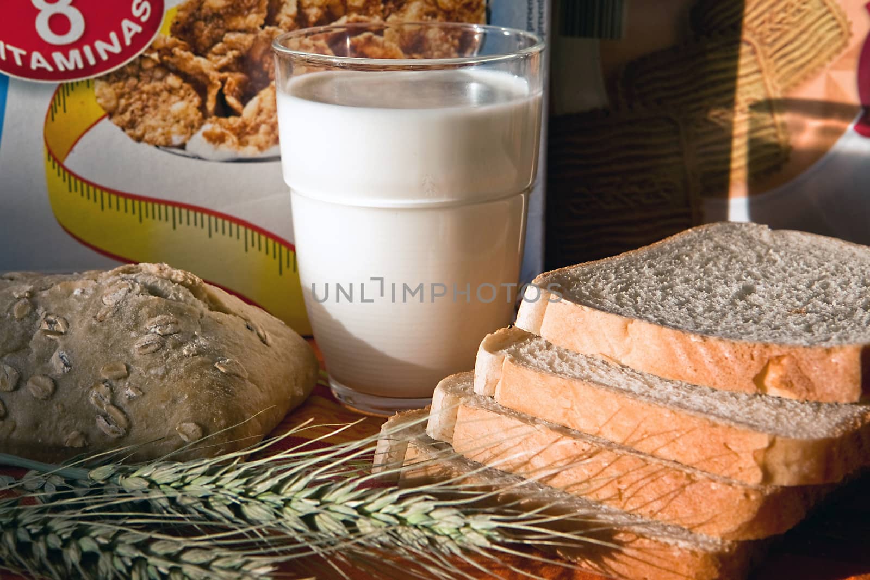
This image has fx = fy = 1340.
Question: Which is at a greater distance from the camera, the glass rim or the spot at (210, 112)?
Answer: The spot at (210, 112).

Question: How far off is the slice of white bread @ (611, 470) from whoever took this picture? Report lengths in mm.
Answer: 352 mm.

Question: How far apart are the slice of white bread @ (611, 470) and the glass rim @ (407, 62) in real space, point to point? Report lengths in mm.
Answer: 129 mm.

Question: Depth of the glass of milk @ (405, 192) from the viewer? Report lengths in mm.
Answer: 401 mm.

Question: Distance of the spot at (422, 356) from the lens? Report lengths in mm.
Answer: 427 mm.

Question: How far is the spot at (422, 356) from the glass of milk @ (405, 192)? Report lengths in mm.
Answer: 57 mm.

